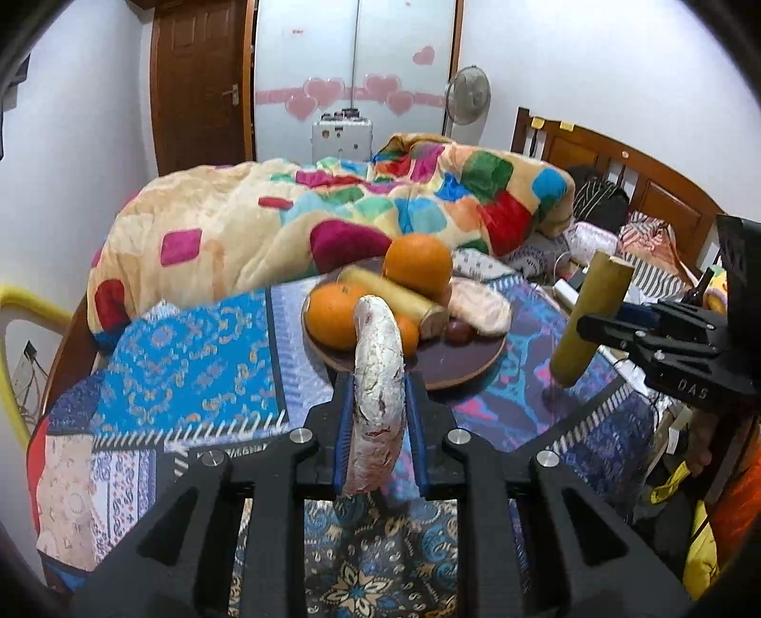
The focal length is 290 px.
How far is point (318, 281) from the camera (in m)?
0.343
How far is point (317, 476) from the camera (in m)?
0.068
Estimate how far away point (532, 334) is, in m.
0.283
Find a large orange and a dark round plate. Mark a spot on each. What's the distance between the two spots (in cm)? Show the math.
Large orange: pixel (418, 262), depth ≈ 26.0 cm
Dark round plate: pixel (445, 365), depth ≈ 23.7 cm
Offset in the image plane ≈ 9.1 cm
Depth offset = 26.0 - 23.7 = 2.3 cm
Straight-line distance = √(offset in the image plane² + depth offset²) = √(9.1² + 2.3²) = 9.4 cm
